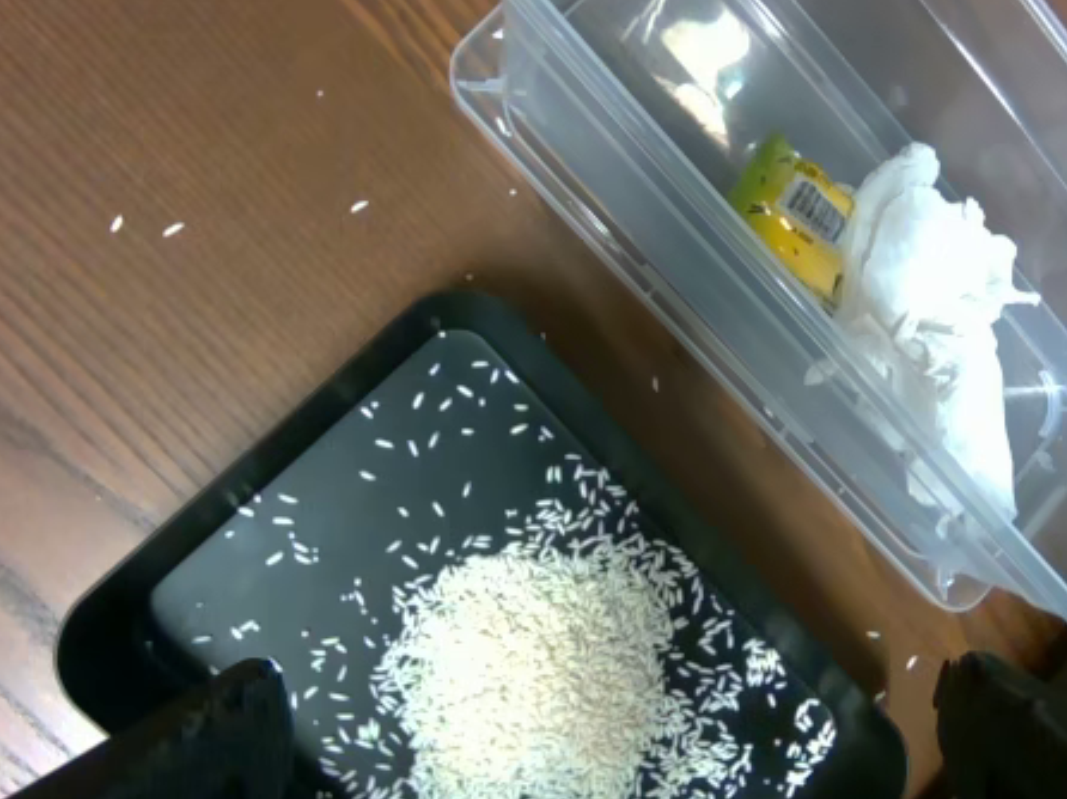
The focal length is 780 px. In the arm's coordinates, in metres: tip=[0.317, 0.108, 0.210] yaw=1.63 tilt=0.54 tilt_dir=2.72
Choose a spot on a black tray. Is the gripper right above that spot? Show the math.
Black tray: pixel (185, 589)
Going straight down, the gripper lands at: (455, 517)
Error right in the image ≈ -0.097 m
Error up in the image ≈ -0.024 m
Image right, in the arm's axes = (cos(yaw), sin(yaw)) = (cos(1.63), sin(1.63)) = (-0.059, 0.998)
Image up, in the arm's axes = (-sin(yaw), cos(yaw)) = (-0.998, -0.059)
Move = error right * image right + error up * image up = -0.097 * (-0.059, 0.998) + (-0.024) * (-0.998, -0.059) = (0.030, -0.095) m
New position = tip + move = (0.317, 0.108) + (0.030, -0.095) = (0.347, 0.013) m
Distance to move = sqrt(0.030^2 + (-0.095)^2) = 0.100 m
Lined up (within 0.02 m)? 0.100 >= 0.02, so no
